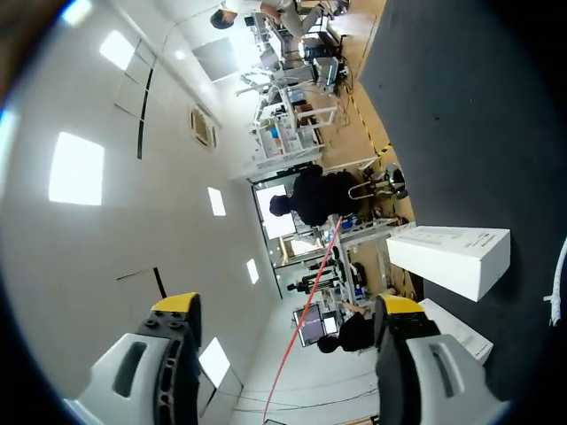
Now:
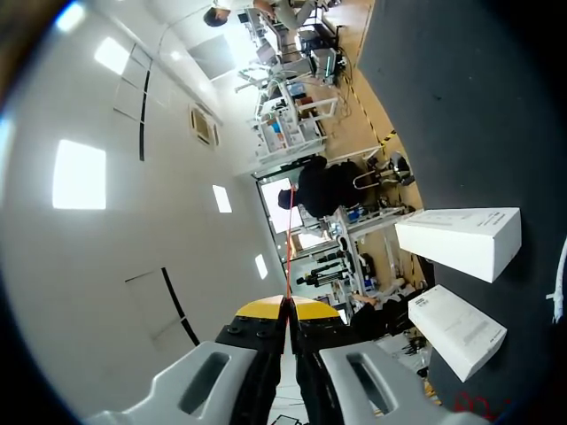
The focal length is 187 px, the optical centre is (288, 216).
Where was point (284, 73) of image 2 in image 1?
[286, 80]
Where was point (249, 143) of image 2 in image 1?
[246, 148]
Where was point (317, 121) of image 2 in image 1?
[315, 129]
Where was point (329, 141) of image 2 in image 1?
[326, 149]
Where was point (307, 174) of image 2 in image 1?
[303, 181]
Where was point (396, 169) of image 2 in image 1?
[391, 181]
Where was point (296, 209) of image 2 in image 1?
[289, 216]
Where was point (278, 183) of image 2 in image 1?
[273, 189]
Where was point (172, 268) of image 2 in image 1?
[163, 269]
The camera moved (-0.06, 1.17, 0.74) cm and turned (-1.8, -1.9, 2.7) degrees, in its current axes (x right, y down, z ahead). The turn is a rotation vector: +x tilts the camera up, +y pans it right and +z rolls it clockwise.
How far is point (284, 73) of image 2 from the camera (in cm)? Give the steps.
Same point in image 1: (286, 80)
Lens distortion: too large to triangulate
Depth by eye ≈ 203.7 cm
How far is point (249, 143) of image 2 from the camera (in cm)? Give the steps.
Same point in image 1: (246, 148)
Lens distortion: small
With the camera's turn undone = (246, 148) rotated by (1.8, 1.9, -2.7) degrees = (249, 144)
Parallax in y = 144 − 143 = 1 px, too small to triangulate
Depth by eye ≈ 463.8 cm
